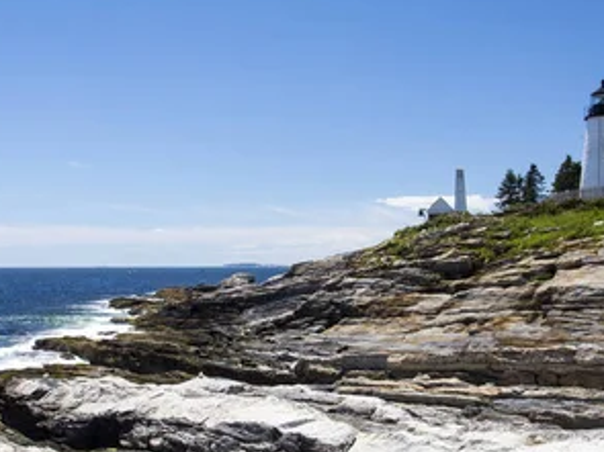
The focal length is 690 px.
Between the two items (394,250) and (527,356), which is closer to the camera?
(527,356)

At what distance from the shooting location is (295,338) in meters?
32.6

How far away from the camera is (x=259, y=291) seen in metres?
43.9

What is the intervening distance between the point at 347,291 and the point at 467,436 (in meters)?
17.6

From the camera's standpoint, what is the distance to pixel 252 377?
1193 inches

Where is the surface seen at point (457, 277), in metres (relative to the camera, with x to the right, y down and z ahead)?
(7.61, 2.53, 32.92)

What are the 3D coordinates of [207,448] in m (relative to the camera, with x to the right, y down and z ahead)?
(-2.83, 6.78, 20.56)

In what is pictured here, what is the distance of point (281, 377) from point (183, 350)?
8.64 m

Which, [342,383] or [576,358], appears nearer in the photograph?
[576,358]

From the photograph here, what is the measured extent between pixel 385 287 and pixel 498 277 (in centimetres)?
591

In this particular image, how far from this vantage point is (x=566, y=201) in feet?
150

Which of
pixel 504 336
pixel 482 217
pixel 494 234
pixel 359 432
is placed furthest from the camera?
pixel 482 217

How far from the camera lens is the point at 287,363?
2931 cm

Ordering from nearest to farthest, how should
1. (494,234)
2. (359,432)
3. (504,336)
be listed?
(359,432)
(504,336)
(494,234)

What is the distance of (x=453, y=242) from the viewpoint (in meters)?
38.2

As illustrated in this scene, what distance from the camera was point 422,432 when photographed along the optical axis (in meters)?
18.6

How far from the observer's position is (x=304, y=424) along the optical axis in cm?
1982

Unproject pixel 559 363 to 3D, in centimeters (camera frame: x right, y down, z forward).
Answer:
(815, 434, 2101)

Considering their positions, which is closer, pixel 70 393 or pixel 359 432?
pixel 359 432

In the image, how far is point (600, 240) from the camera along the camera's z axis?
30.2 metres

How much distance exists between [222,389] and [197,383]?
4.72 feet

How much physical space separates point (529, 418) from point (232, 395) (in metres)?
10.1

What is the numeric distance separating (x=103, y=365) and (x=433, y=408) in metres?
23.4
